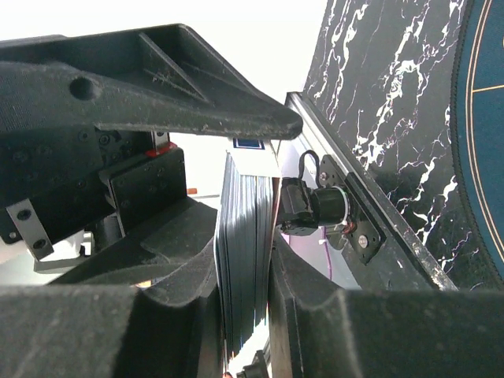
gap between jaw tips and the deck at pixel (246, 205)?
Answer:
roughly 5.7 centimeters
